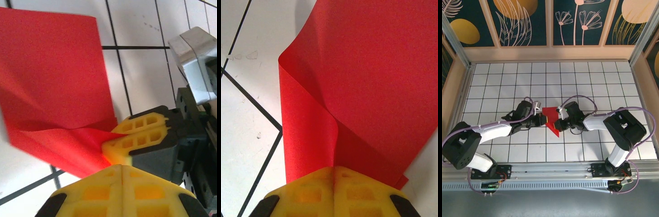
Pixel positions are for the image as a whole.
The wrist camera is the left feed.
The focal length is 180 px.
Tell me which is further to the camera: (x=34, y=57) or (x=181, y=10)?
(x=181, y=10)

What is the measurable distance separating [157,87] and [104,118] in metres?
0.103

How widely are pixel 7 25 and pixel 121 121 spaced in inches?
5.09

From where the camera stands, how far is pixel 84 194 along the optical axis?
6.8 cm

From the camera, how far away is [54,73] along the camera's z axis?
15.0 cm

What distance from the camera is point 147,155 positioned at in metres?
0.134

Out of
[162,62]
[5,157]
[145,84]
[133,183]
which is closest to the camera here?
[133,183]

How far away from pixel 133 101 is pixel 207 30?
0.301 m

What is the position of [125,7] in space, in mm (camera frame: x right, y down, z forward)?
(21, -121, 212)

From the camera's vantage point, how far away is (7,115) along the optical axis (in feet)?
0.413

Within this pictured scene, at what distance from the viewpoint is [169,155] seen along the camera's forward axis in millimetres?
132

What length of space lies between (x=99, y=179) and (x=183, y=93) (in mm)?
130

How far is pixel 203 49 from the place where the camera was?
96mm

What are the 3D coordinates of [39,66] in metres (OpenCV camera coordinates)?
(-0.054, -0.033, 0.142)

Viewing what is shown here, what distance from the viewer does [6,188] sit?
0.399ft

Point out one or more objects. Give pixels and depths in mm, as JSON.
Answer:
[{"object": "sheet", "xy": [50, 77], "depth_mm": 147}]

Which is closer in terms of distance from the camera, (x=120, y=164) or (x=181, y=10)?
(x=120, y=164)

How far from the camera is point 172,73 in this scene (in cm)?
26.9
